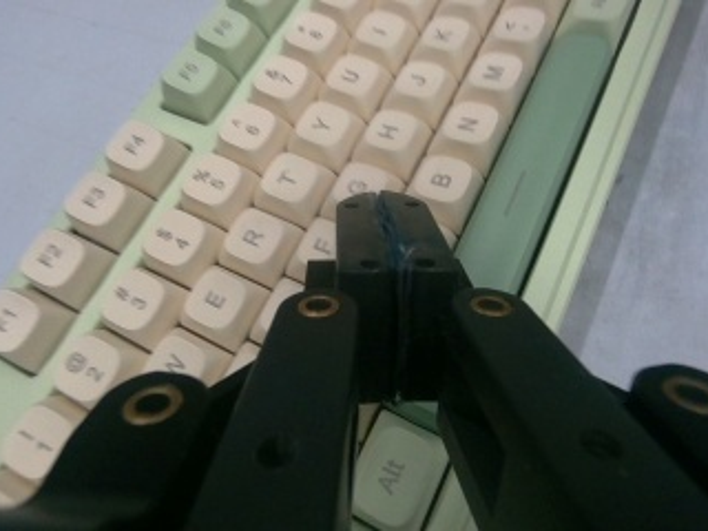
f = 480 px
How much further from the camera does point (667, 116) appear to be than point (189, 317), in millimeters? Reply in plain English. by 33 mm
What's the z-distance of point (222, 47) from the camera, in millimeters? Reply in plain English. About 147 mm.
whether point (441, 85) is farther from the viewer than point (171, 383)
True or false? true
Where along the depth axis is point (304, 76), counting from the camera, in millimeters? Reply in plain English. It's about 141 mm away.
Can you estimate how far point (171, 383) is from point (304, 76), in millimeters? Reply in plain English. That's roughly 106 mm.
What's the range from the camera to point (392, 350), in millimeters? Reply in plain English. Depth: 82 mm.
